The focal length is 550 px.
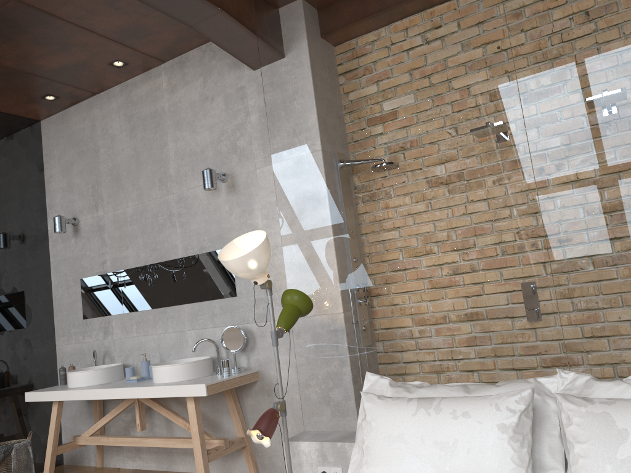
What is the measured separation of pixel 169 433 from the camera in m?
4.44

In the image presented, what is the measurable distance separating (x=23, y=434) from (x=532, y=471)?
15.0 feet

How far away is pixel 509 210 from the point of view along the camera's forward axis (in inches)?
99.0

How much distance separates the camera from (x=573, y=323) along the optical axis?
7.74 ft

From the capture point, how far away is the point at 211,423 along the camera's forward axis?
4209 millimetres

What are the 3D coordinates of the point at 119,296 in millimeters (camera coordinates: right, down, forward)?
(-1720, 528, 4803)

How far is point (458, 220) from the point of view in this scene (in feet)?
8.65

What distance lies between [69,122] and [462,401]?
15.4 ft

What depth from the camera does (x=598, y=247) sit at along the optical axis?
91.4 inches

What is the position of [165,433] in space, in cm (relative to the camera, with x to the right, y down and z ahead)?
(-123, 161, 446)

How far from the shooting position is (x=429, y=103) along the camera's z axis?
2.74m

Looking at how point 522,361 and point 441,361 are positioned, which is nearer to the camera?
point 522,361

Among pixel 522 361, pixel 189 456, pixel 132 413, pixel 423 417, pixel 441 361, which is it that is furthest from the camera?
pixel 132 413

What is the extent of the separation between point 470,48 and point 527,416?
1696 millimetres

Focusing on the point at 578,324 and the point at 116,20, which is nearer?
the point at 578,324

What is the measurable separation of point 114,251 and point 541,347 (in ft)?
12.2

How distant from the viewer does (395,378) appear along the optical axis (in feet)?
9.10

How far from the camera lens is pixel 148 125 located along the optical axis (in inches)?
185

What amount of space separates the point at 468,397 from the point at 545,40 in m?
1.61

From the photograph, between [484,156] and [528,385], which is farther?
[484,156]

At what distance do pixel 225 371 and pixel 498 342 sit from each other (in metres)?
1.98

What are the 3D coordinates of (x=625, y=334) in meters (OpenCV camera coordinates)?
(1.28, 0.41, 2.26)

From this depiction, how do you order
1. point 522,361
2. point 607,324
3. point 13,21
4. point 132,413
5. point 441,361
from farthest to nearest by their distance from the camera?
point 132,413 > point 13,21 > point 441,361 > point 522,361 > point 607,324
